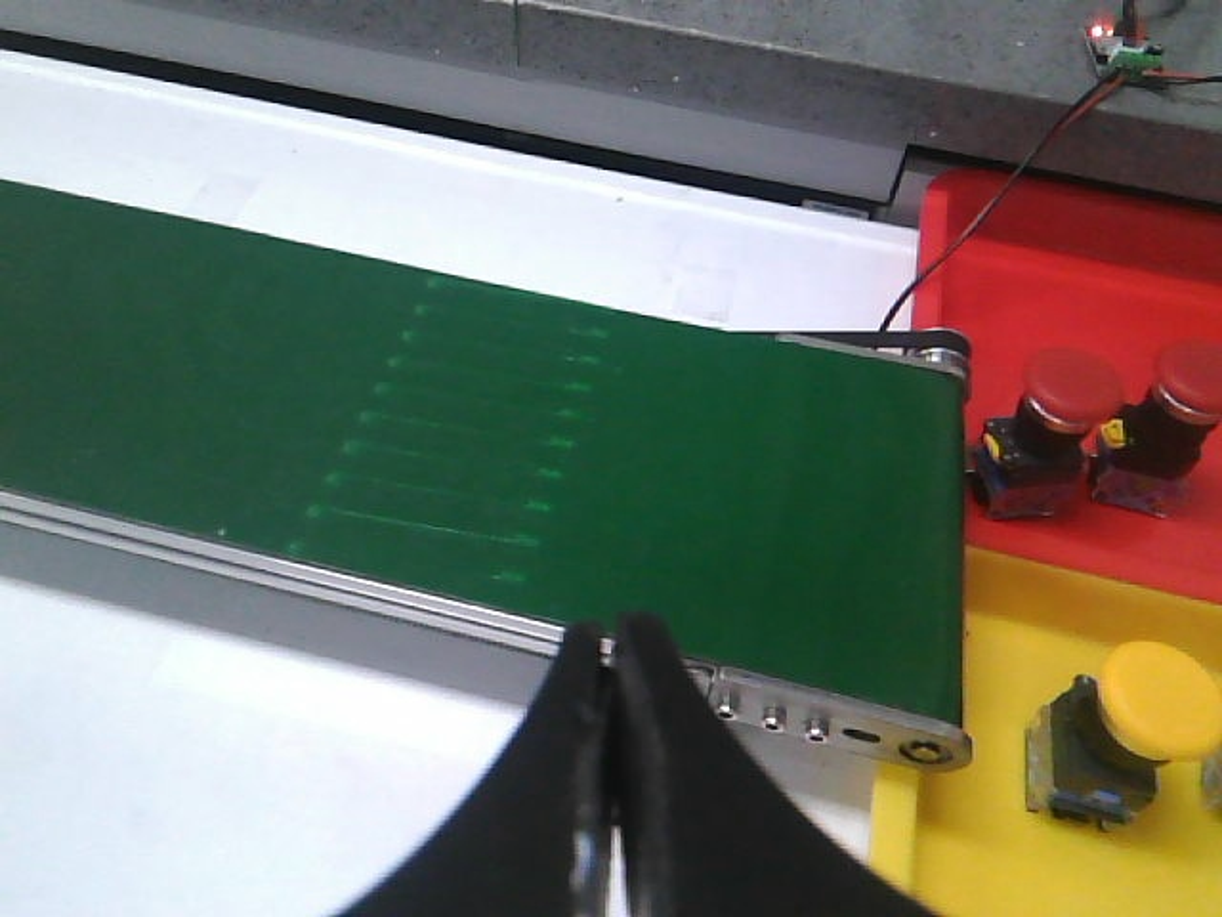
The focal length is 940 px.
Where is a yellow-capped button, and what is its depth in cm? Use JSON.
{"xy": [1159, 698], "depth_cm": 29.0}
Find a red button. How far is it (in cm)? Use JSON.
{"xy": [1075, 386], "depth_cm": 36.8}
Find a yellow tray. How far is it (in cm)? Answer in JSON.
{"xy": [957, 839], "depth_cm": 33.5}
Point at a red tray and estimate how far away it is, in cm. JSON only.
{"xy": [1114, 276], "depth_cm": 52.6}
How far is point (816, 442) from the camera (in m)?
0.353
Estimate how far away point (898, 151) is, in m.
0.519
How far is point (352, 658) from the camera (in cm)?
36.3
